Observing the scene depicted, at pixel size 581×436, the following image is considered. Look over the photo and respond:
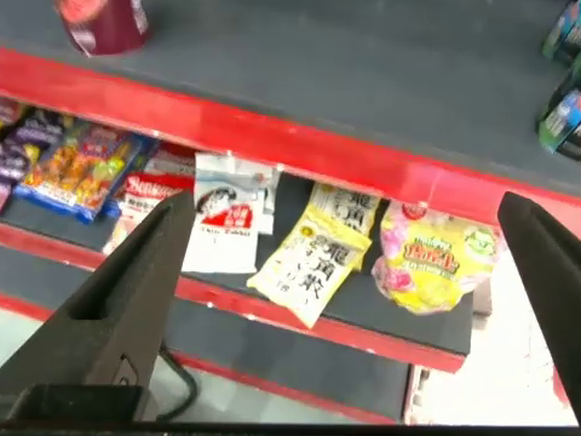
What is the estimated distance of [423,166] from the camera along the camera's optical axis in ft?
0.97

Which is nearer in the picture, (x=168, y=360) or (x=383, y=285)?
(x=383, y=285)

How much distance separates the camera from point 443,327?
653mm

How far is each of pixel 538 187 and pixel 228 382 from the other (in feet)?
3.19

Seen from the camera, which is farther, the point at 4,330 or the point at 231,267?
the point at 4,330

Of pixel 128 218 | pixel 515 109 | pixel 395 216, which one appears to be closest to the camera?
pixel 515 109

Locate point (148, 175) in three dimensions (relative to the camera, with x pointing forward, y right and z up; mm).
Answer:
(749, -261, 79)

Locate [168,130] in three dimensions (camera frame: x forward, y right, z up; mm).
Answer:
(337, -101, 73)

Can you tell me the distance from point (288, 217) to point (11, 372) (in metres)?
0.69

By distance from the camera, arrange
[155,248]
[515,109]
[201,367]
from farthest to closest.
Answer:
1. [201,367]
2. [515,109]
3. [155,248]

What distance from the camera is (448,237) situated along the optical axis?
550 mm

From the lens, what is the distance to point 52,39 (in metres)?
0.35

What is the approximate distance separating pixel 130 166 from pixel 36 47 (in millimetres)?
444

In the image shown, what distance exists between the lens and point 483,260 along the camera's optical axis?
0.54 meters

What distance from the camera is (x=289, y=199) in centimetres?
77.3

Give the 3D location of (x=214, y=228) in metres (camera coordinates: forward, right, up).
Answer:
(0.699, -0.130, -0.018)

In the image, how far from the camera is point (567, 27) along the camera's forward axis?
0.35 metres

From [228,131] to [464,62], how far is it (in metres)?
0.23

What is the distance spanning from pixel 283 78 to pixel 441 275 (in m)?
0.40

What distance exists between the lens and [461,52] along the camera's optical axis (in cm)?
37.4

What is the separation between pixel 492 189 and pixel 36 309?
115.7cm

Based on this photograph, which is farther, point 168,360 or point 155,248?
point 168,360

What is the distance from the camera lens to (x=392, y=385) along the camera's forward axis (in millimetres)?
972
